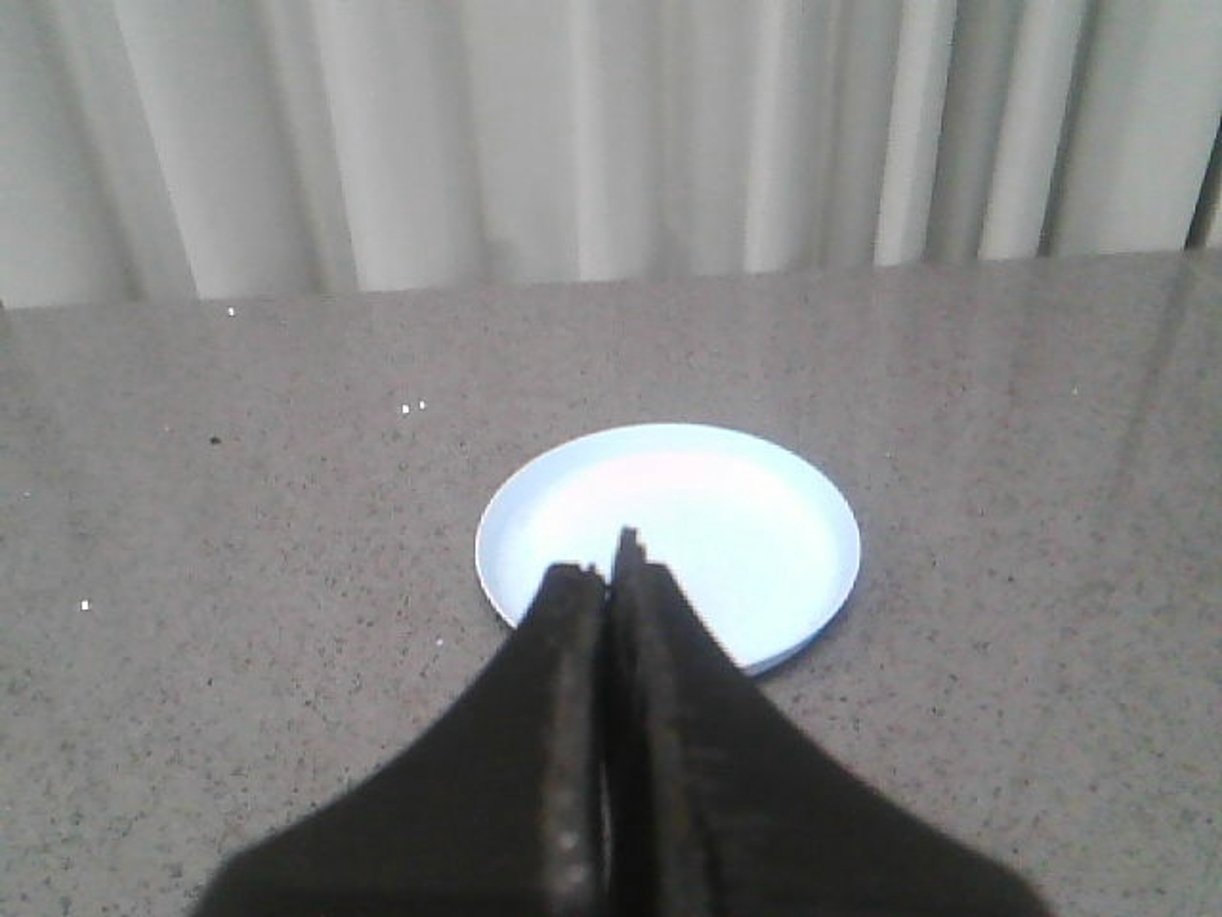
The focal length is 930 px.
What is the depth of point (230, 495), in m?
0.530
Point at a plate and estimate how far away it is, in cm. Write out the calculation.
Position in the image: (757, 535)
Edges: (491, 500), (854, 574)
Apparent size = sqrt((854 - 491)^2 + (574 - 500)^2) = 370 px
Physical size ≈ 18.3 cm
Distance from the camera = focal length * physical size / apparent size = 930 * 18.3 / 370 = 46.0 cm
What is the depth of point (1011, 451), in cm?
52.7
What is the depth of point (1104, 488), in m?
0.496
